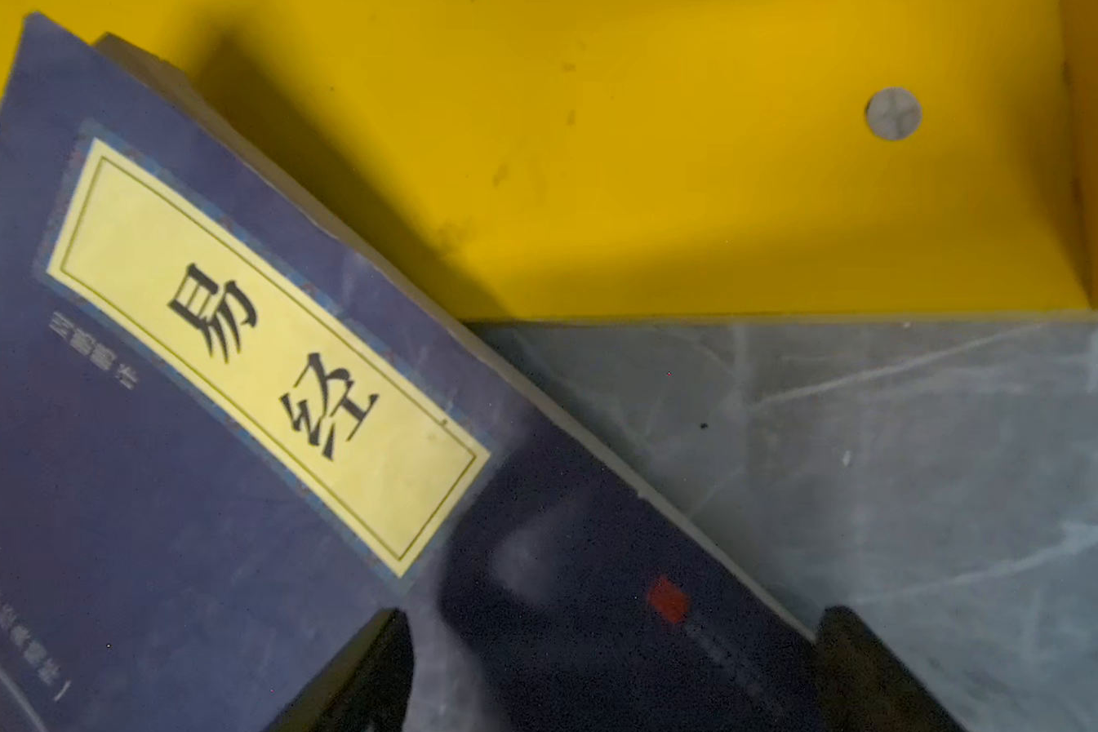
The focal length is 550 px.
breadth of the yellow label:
1.1 inches
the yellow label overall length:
3.7 inches
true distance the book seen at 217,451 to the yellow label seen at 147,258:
1.5 inches
